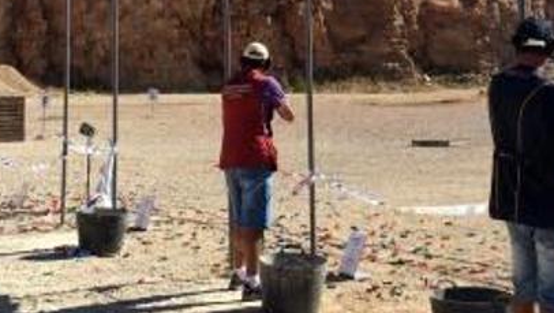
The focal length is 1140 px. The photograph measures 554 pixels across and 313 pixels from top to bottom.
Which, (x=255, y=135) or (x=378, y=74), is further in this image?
(x=378, y=74)

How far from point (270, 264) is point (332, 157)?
14.7 m

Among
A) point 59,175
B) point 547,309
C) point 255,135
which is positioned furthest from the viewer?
point 59,175

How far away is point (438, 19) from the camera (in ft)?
166

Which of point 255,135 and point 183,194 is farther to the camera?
point 183,194

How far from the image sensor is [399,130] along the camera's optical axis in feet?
97.1

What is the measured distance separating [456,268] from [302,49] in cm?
3795

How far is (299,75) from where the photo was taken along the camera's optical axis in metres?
47.4

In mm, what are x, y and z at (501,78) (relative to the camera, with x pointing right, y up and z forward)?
(1126, 388, 5665)

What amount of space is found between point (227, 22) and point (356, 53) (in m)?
39.5

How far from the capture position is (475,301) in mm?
6882

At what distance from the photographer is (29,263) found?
10443 millimetres

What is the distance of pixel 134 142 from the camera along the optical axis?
86.1 ft

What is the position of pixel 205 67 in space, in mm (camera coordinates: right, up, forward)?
(-2990, 3727, 48316)

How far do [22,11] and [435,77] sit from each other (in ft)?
57.5

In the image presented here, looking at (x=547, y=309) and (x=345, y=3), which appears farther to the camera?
(x=345, y=3)

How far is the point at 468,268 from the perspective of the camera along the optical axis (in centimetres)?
997

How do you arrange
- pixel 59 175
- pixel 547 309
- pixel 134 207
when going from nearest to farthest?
pixel 547 309 < pixel 134 207 < pixel 59 175

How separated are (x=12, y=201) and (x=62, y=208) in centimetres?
251

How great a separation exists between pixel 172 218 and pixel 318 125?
1866cm

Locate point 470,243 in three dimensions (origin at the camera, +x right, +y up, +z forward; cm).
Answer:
(194, -88, 1146)

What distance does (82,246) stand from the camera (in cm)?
1075

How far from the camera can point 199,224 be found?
12.7m
